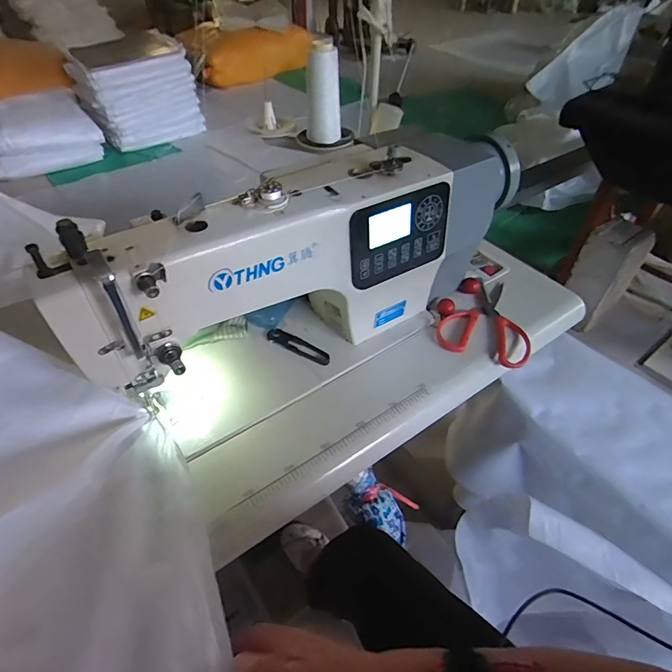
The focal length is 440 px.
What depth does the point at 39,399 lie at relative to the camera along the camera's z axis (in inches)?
18.98

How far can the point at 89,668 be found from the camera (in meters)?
0.351

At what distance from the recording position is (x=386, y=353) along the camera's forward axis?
61.3cm

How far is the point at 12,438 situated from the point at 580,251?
5.596 ft

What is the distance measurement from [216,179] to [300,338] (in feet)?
7.288

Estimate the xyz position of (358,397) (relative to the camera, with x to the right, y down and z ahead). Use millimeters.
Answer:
(28, 78, 555)

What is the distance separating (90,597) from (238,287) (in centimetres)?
30.8

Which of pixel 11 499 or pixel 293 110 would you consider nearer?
pixel 11 499

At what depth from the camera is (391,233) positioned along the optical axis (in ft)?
1.729

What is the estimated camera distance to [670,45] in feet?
4.047

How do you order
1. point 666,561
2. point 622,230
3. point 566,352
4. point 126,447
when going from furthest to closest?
1. point 622,230
2. point 566,352
3. point 666,561
4. point 126,447

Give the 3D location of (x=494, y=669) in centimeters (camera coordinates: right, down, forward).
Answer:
(13.4, 28.1, 36.9)

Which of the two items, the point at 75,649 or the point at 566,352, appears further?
the point at 566,352

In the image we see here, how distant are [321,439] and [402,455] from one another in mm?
825

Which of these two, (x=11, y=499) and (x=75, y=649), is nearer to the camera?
(x=75, y=649)

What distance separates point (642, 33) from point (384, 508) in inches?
64.82

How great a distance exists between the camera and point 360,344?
0.626 m

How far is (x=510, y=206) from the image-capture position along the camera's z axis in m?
2.447

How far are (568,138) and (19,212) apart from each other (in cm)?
220.6

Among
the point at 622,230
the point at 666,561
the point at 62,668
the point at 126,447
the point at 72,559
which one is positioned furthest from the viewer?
the point at 622,230

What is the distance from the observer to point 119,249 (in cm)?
39.8

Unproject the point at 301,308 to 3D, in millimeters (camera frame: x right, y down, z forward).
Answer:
(-55, -44, 694)

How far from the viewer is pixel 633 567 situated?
2.086 feet
